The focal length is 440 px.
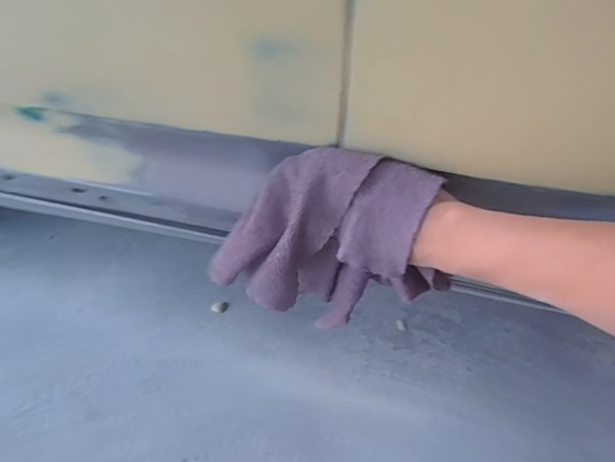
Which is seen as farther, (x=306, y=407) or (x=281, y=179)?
(x=306, y=407)

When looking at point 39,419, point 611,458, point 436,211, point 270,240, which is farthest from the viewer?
point 39,419

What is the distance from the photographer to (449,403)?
0.684m

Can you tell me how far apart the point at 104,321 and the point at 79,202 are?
1.087ft

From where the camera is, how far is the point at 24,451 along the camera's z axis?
679 mm

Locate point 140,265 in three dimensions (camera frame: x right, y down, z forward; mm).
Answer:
(-354, 73, 936)

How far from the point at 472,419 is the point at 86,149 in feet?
2.137

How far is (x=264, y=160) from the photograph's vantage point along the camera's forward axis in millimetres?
444

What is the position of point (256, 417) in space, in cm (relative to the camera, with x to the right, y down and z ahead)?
(-7.9, 29.1, 68.8)

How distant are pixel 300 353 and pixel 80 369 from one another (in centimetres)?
39.1

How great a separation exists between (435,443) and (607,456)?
234mm

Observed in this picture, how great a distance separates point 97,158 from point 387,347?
0.535 metres

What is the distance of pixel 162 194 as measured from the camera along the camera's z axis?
1.721ft

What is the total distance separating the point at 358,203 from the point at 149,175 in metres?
0.259

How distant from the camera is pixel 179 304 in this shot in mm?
863

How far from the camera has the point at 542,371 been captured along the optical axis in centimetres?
70.4

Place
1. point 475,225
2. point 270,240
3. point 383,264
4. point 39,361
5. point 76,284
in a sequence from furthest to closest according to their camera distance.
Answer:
point 76,284, point 39,361, point 270,240, point 383,264, point 475,225

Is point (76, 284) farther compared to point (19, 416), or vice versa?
point (76, 284)

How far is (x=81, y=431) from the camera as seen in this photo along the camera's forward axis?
0.694 meters

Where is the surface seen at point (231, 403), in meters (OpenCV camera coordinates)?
(-0.123, 0.277, 0.710)

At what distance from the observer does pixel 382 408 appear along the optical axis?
68.7 cm

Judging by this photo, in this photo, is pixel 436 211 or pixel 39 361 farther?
pixel 39 361

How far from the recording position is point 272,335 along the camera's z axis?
781mm
